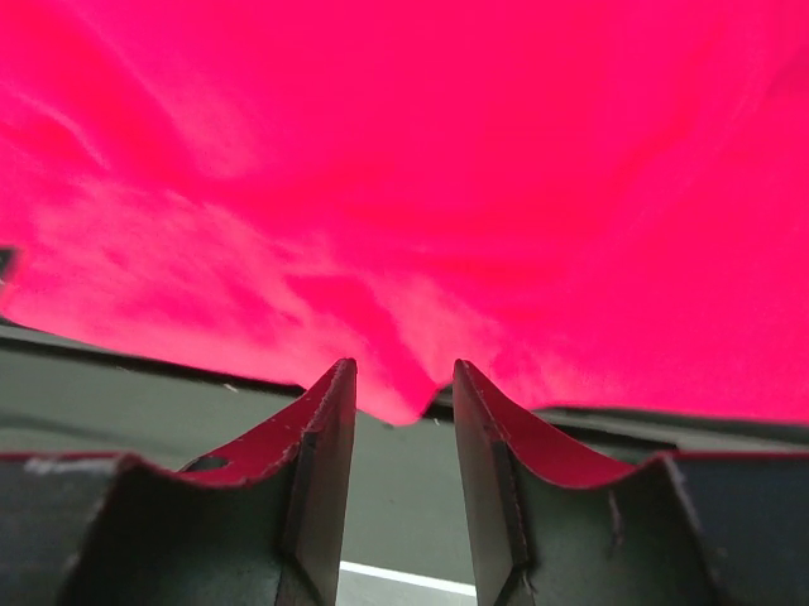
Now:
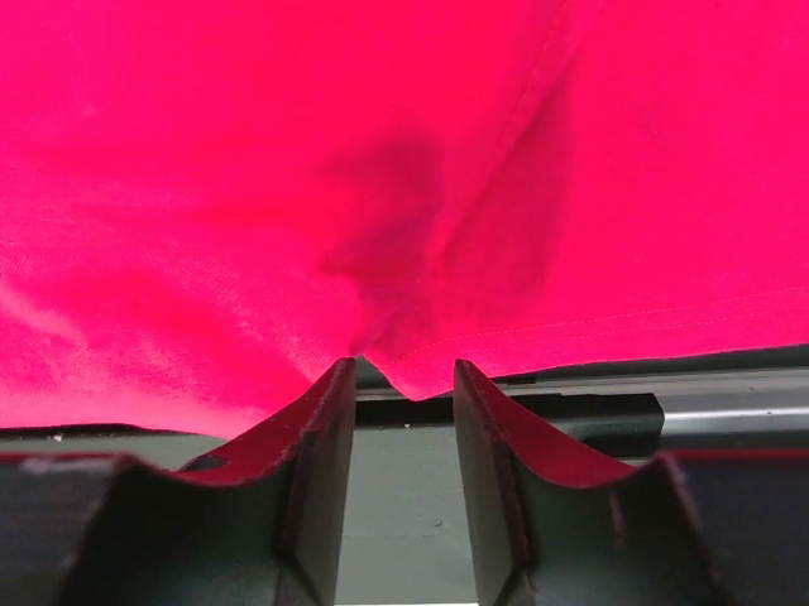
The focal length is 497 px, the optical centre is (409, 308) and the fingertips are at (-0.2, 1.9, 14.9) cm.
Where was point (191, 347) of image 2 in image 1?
[369, 341]
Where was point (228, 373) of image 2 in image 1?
[384, 365]
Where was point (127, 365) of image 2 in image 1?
[328, 345]
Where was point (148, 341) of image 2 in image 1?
[347, 331]
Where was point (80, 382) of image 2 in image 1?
[294, 349]
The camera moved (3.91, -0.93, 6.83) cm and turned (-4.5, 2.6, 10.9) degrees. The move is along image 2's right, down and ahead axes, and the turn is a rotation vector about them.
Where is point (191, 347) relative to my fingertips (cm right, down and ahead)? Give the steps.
Match in image 1: (369, 341)
Lens distortion: small
Corrected for the turn = (369, 341) rotated by (4.5, -2.6, -10.9) degrees = (350, 311)
Parallax in x = 350 - 191 = 159 px
Pixels from centre = 350 - 409 = -59 px
Depth = (focal length * move right - pixels from centre * move ahead) / parallax = (497 * 3.91 - (-59) * 6.83) / 159 = (1943.27 - (-402.97)) / 159 = 2346.24 / 159 = 14.8 cm
Right of the camera = (x - centre x) * depth / focal length = (191 - 409) * 14.8 / 497 = -6.5 cm
Down from the camera = (y - centre y) * depth / focal length = (347 - 308) * 14.8 / 497 = 1.2 cm
Offset = (right, down, depth) - fingertips = (-6.5, 1.2, 14.8) - (-0.2, 1.9, 14.9) = (-6.3, -0.7, -0.1) cm
Is that point where the fingertips would close? no
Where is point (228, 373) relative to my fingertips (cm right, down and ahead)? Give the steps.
Match in image 1: (384, 365)
Lens distortion: small
Corrected for the turn = (384, 365) rotated by (4.5, -2.6, -10.9) degrees = (369, 332)
Parallax in x = 369 - 228 = 141 px
Pixels from centre = 369 - 409 = -40 px
Depth = (focal length * move right - pixels from centre * move ahead) / parallax = (497 * 3.91 - (-40) * 6.83) / 141 = (1943.27 - (-273.2)) / 141 = 2216.47 / 141 = 15.7 cm
Right of the camera = (x - centre x) * depth / focal length = (228 - 409) * 15.7 / 497 = -5.7 cm
Down from the camera = (y - centre y) * depth / focal length = (373 - 308) * 15.7 / 497 = 2.1 cm
Offset = (right, down, depth) - fingertips = (-5.7, 2.1, 15.7) - (-0.2, 1.9, 14.9) = (-5.5, 0.2, 0.8) cm
Is that point where the fingertips would close? no
